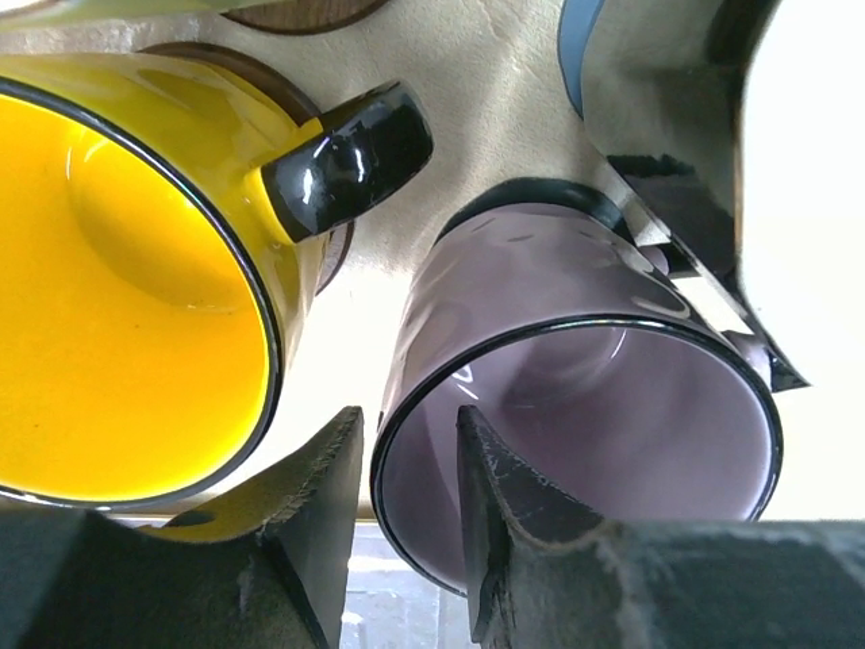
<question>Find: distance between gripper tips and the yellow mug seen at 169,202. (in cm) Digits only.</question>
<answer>10.2</answer>
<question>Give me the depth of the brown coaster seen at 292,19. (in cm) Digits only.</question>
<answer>14.4</answer>
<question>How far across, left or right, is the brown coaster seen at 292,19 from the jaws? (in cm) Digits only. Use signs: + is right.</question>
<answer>-3.2</answer>
